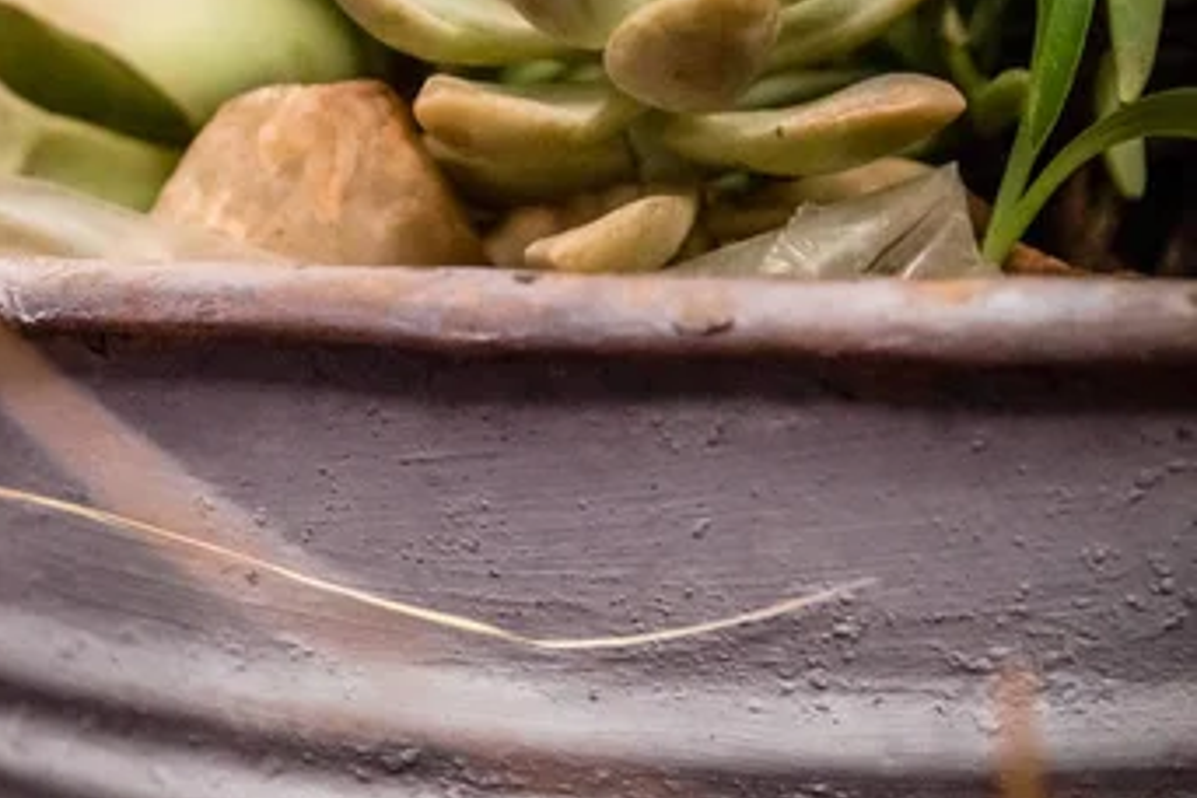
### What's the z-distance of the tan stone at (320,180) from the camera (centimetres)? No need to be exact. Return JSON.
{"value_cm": 35}

